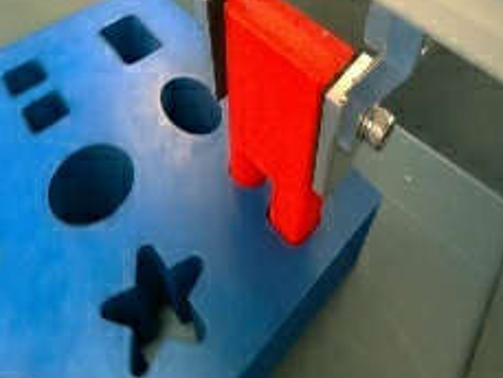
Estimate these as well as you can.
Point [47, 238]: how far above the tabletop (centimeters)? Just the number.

5.4

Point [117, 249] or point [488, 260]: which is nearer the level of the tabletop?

point [488, 260]

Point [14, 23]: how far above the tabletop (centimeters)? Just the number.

0.0

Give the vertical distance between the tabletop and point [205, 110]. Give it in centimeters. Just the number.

4.4

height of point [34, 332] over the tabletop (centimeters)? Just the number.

5.0

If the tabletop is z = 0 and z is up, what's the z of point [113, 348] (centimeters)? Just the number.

5.5

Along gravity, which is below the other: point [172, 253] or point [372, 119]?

point [172, 253]

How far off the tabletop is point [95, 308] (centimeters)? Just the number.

5.5

